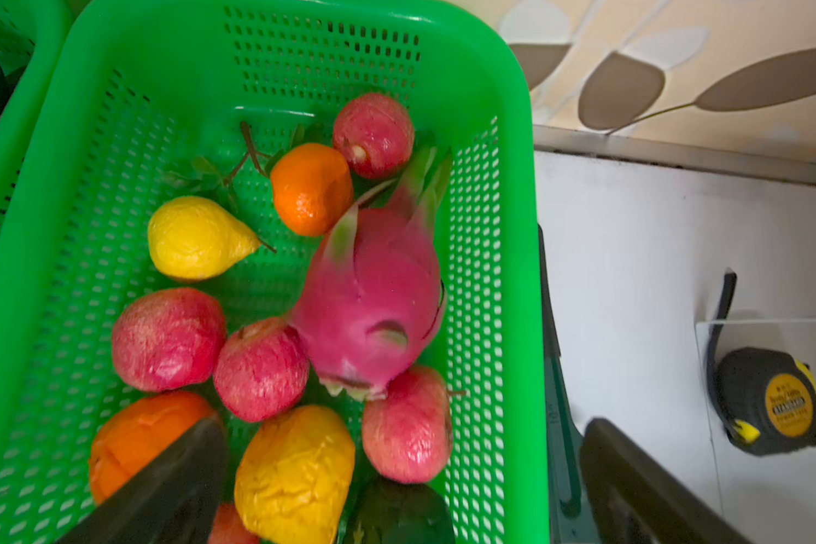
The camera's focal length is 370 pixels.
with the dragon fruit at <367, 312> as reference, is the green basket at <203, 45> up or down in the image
up

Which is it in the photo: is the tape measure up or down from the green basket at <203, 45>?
down

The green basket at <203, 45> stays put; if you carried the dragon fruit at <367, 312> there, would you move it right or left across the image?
left

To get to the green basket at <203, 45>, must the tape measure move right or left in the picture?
left

